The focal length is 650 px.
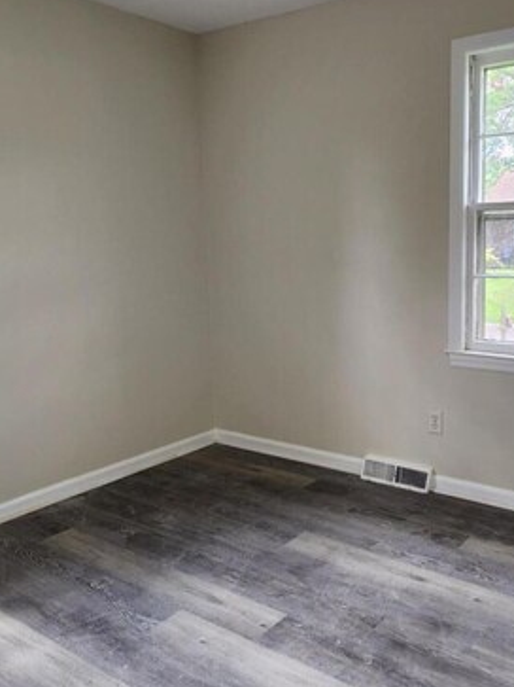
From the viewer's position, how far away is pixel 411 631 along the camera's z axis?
7.46ft

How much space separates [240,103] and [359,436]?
2.12 metres

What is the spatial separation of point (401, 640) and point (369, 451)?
1.54 meters

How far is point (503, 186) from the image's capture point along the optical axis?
307cm

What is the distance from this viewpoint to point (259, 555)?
2.86m

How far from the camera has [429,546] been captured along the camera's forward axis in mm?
2871

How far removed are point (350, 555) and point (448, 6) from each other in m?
2.61

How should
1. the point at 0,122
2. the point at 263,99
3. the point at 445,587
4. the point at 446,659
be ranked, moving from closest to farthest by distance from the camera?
the point at 446,659
the point at 445,587
the point at 0,122
the point at 263,99

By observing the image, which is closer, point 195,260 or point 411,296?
point 411,296

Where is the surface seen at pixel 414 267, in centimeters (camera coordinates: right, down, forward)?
(84, -40, 338)

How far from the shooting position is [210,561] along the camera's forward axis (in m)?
2.83

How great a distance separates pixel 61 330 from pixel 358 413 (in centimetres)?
169

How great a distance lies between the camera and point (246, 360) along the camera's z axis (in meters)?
4.25

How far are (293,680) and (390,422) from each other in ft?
5.83

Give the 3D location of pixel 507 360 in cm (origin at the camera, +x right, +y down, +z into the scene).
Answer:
(123, 8, 310)

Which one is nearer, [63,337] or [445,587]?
[445,587]

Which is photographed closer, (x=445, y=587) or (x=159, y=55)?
(x=445, y=587)

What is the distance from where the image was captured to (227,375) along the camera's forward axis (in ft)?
14.4

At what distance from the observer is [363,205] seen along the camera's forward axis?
353 cm

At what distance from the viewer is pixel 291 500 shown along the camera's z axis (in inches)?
135

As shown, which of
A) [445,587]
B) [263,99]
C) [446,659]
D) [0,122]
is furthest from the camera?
[263,99]

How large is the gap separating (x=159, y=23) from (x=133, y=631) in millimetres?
3286

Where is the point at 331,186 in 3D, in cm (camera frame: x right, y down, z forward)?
(43, -88, 364)
